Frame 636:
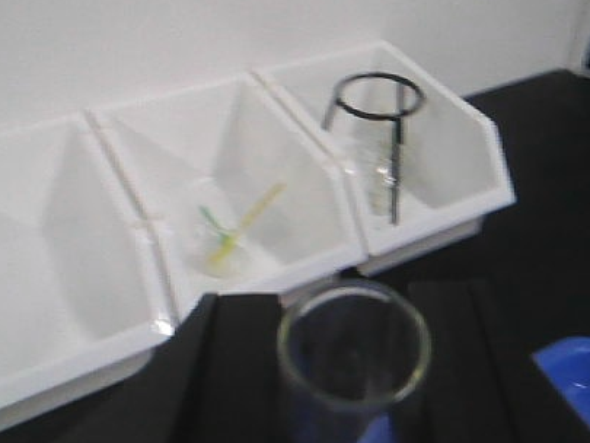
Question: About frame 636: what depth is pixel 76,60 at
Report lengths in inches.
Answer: 24.4 inches

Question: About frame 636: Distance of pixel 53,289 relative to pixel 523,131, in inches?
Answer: 21.2 inches

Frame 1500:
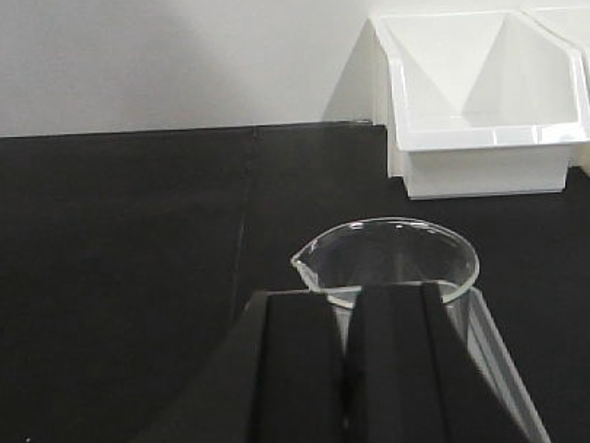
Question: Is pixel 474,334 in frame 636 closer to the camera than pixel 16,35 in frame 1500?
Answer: yes

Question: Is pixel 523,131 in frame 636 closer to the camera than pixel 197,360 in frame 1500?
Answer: no

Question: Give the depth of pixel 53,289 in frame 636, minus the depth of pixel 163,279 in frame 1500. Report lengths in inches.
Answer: 4.9 inches

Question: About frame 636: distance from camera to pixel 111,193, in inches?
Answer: 22.1 inches

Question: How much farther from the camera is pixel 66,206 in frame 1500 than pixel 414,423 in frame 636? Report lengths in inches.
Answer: 20.7 inches

